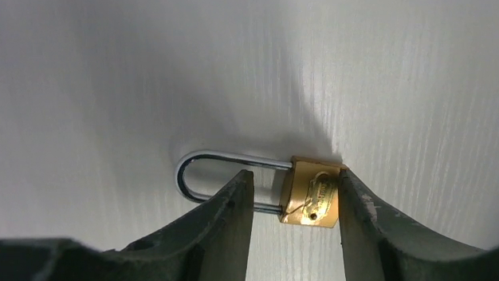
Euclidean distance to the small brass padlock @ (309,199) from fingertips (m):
0.014
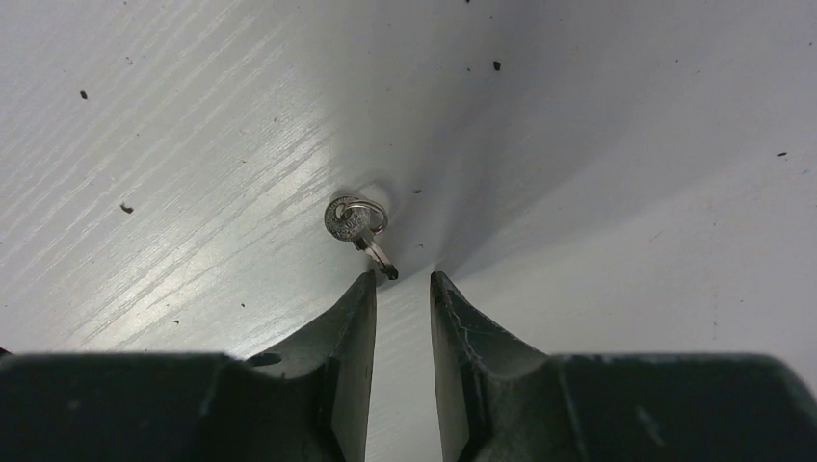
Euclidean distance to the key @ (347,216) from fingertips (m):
0.031
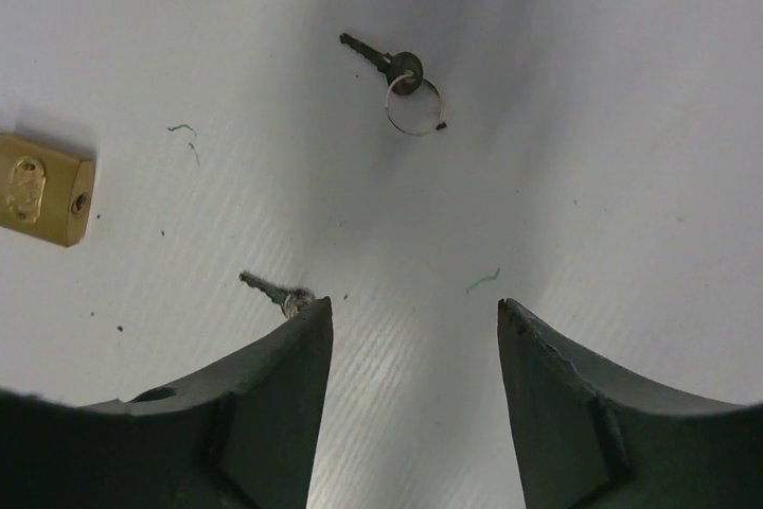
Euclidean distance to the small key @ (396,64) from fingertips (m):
0.092
